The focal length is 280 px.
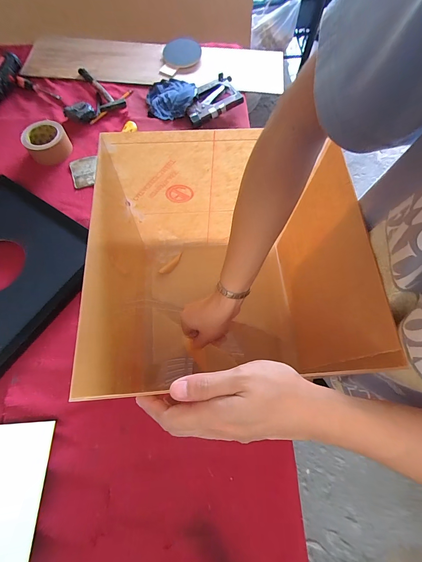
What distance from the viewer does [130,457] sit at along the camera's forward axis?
0.484m

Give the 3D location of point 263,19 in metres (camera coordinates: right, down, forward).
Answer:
(0.285, -1.413, 1.493)

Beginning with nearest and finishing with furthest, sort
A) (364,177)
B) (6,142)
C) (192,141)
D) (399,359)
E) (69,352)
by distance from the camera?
(399,359), (364,177), (192,141), (69,352), (6,142)

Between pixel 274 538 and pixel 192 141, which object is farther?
pixel 274 538

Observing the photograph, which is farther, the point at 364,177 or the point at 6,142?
the point at 6,142

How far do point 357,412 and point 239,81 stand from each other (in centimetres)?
111.3

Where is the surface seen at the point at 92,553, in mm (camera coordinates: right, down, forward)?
(-187, 430, 436)

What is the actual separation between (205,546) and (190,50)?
1242 mm

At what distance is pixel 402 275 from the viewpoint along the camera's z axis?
0.248 meters

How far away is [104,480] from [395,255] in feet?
1.811

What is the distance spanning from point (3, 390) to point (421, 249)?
2.179 ft

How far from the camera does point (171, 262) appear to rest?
0.599m

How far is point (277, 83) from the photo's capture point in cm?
101.8

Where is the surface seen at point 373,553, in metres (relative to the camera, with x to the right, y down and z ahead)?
(0.605, 1.016, 1.031)

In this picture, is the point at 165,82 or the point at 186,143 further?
the point at 165,82

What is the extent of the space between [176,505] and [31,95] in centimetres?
110.6

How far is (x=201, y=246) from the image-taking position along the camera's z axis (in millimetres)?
631

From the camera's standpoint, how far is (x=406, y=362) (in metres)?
0.258

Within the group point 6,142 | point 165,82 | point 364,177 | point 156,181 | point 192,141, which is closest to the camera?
point 364,177

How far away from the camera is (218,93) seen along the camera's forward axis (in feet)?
2.632

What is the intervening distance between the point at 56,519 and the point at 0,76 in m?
1.080

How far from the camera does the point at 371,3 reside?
18.3 cm

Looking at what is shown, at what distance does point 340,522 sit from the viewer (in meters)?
1.062
